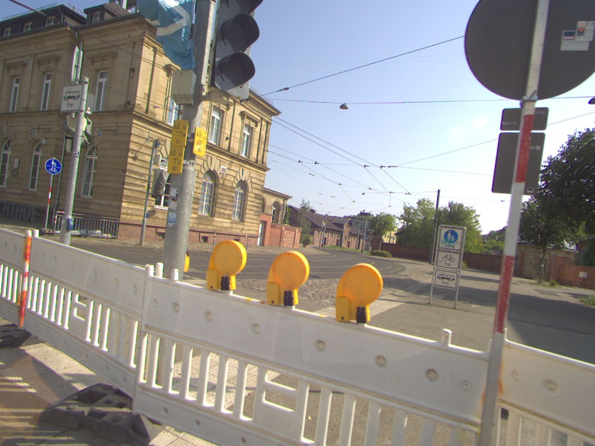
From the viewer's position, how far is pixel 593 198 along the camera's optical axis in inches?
617

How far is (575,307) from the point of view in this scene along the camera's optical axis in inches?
586

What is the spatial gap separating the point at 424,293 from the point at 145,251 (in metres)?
10.7

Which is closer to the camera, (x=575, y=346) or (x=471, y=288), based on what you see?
(x=575, y=346)

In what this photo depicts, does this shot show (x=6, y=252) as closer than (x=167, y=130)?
Yes

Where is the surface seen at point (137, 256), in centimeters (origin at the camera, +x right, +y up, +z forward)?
(-525, -106, 1192)

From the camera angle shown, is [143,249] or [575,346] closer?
[575,346]

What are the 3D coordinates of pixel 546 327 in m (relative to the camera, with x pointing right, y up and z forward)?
(6.19, -2.50, 9.12)

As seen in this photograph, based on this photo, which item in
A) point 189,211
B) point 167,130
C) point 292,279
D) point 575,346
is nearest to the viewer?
point 189,211

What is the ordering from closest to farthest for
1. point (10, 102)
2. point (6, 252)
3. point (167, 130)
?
point (6, 252) < point (167, 130) < point (10, 102)

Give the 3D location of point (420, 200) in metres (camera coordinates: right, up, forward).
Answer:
(20.41, 3.52, 61.52)

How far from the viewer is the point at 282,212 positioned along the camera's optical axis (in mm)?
41934

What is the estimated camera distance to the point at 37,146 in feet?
68.9

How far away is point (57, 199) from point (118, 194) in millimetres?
4741

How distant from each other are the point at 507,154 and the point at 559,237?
27072 mm

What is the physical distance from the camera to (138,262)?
35.1ft

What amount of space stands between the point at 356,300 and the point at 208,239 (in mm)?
15906

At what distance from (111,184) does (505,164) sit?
18081 millimetres

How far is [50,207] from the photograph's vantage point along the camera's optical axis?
1949 centimetres

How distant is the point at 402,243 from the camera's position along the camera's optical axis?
207 ft

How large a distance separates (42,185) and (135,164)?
20.1 feet

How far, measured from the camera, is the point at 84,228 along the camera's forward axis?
1843cm

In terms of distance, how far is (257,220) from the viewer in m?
28.1
